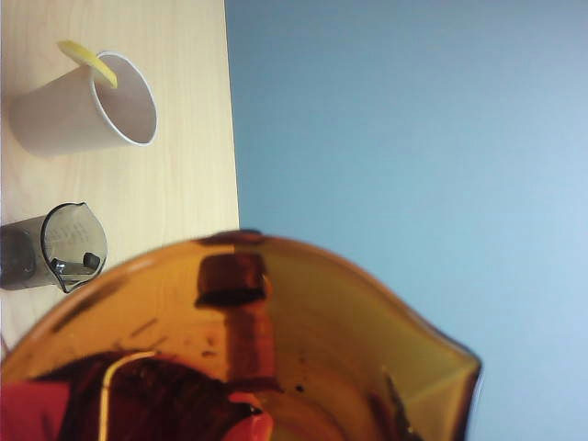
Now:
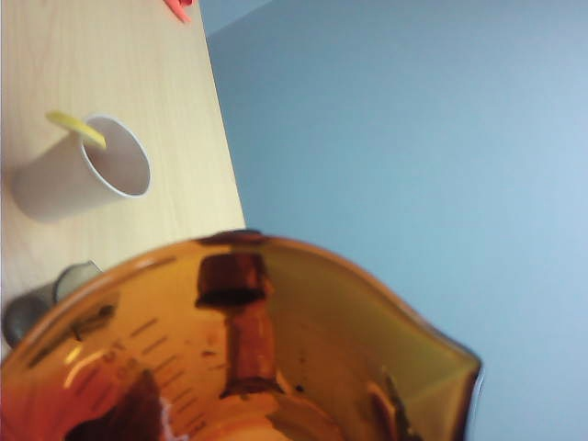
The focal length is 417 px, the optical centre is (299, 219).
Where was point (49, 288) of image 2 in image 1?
[35, 223]
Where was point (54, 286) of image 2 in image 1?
[43, 223]
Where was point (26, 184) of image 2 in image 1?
[25, 112]
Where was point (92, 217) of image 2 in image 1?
[87, 158]
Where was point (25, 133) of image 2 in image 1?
[30, 59]
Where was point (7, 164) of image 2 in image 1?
[8, 89]
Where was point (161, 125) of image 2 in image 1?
[168, 76]
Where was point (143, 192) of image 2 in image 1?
[148, 141]
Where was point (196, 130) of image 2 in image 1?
[202, 88]
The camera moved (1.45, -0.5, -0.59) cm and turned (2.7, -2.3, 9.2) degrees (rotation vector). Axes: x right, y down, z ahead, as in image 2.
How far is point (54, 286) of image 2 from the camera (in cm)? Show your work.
Match in image 1: (43, 223)
Lens distortion: small
With the camera's turn undone = (43, 223) rotated by (-2.7, 2.3, -9.2) degrees = (70, 281)
Disparity in x = 70 - 54 = 16 px
Pixels from centre = 70 - 299 = -229 px
Depth = (focal length · move right - pixels from centre · move ahead) / disparity = (417 · 1.45 - (-229) · (-0.59)) / 16 = (604.65 - 135.11) / 16 = 469.54 / 16 = 29.3 cm
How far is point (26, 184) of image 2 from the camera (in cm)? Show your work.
Match in image 1: (25, 112)
Lens distortion: small
With the camera's turn undone = (25, 112) rotated by (-2.7, 2.3, -9.2) degrees = (39, 177)
Disparity in x = 39 - 26 = 13 px
Pixels from centre = 39 - 299 = -260 px
Depth = (focal length · move right - pixels from centre · move ahead) / disparity = (417 · 1.45 - (-260) · (-0.59)) / 13 = (604.65 - 153.4) / 13 = 451.25 / 13 = 34.7 cm
